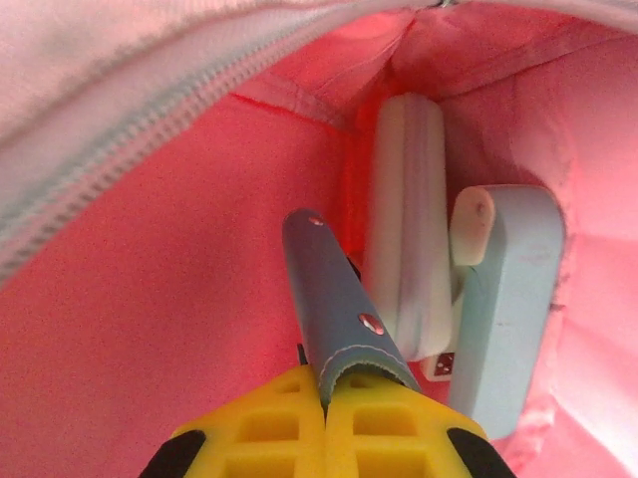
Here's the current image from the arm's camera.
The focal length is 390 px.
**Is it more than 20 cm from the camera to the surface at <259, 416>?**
no

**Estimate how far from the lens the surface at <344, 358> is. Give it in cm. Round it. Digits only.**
8

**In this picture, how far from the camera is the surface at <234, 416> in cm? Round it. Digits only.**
7

